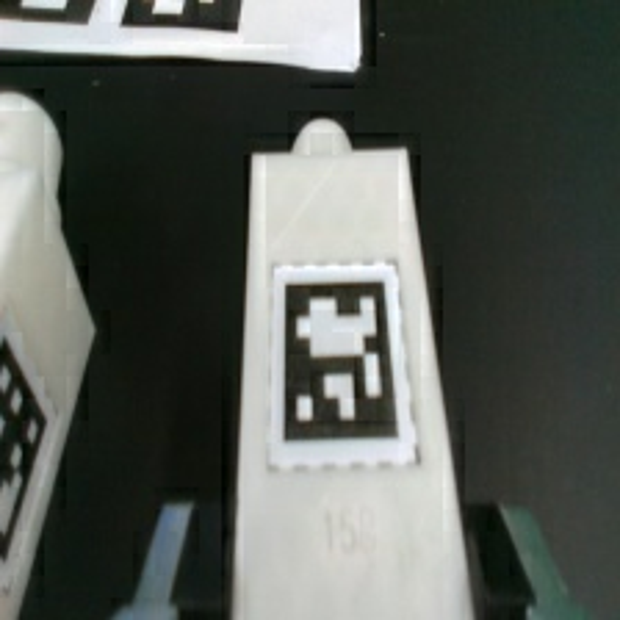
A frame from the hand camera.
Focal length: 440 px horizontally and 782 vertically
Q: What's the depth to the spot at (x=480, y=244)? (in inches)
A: 5.6in.
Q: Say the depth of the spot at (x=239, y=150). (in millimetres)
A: 155mm.
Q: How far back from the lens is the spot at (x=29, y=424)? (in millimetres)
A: 100mm.
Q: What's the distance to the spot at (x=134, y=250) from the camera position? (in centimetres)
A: 13.7cm.
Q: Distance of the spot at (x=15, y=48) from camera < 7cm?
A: Nope.
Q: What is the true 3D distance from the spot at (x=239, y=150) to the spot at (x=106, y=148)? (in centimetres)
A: 4.6cm.
